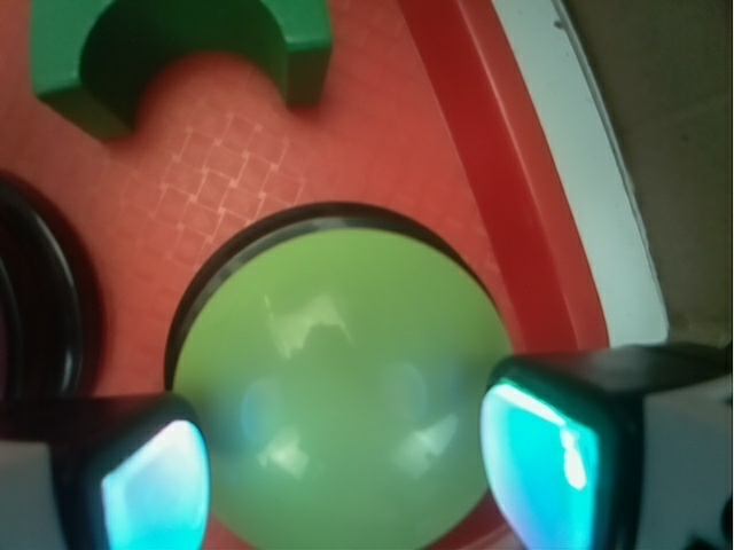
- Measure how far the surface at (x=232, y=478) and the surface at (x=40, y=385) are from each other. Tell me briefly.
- The distance is about 4.9cm.
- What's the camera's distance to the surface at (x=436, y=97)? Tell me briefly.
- That's 10.8cm.
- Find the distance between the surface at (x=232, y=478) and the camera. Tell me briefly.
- Close to 7.1cm.
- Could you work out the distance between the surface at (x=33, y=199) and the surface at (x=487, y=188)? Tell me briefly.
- Somewhere around 11.7cm.
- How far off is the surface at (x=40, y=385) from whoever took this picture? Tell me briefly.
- 7.8cm.
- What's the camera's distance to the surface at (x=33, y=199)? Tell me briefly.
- Its depth is about 8.5cm.
